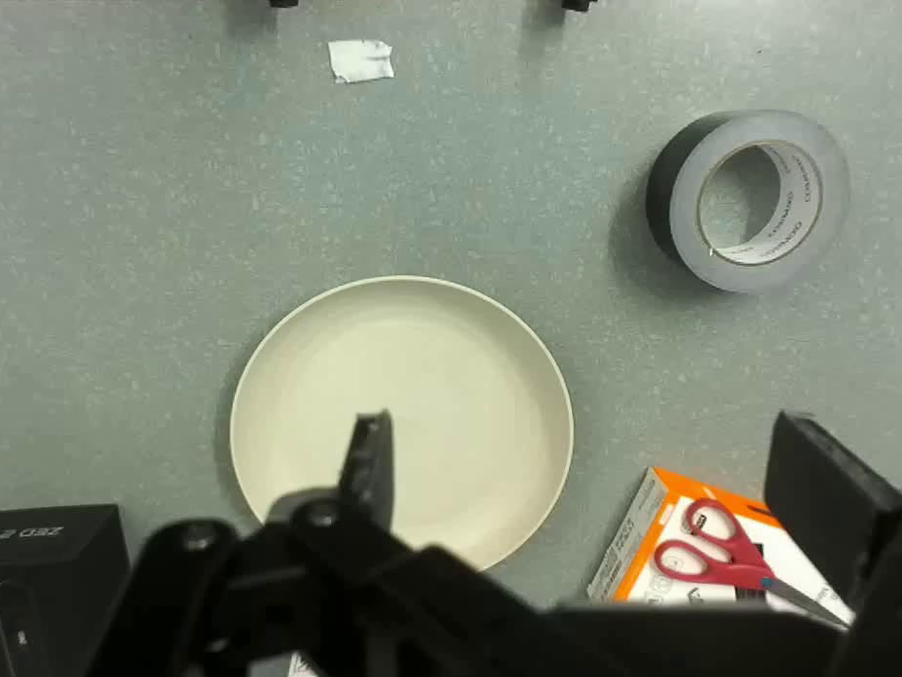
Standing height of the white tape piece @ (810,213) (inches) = 2.1
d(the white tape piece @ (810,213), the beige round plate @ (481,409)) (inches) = 10.4
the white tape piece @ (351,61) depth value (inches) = 18.7
